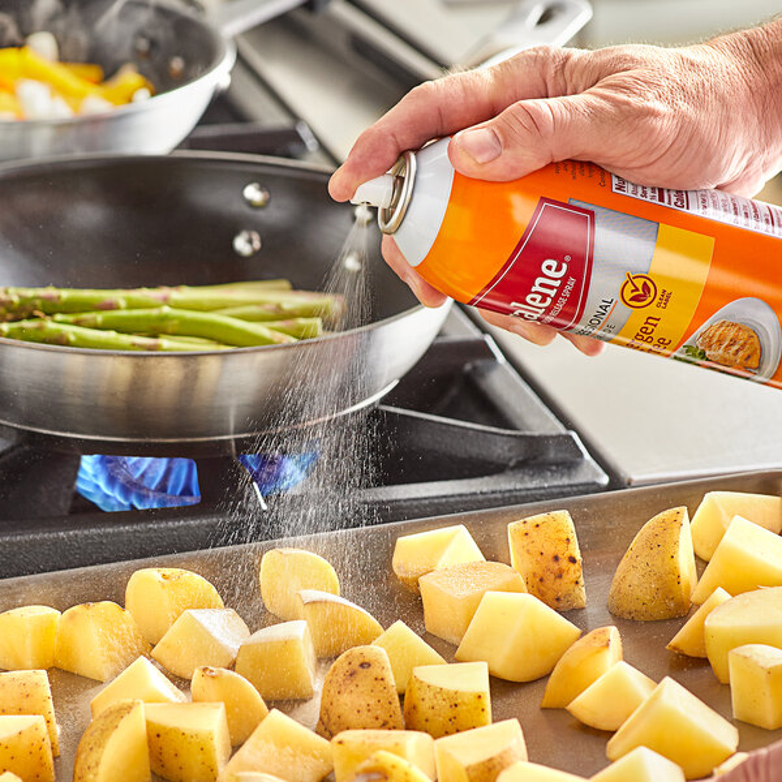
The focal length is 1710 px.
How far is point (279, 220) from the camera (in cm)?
102.9
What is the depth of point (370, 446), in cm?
85.9
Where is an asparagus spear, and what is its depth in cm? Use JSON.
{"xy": [179, 325], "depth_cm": 91.6}
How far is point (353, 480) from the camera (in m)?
0.826
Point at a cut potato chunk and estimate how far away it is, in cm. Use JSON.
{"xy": [677, 731], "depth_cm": 64.5}
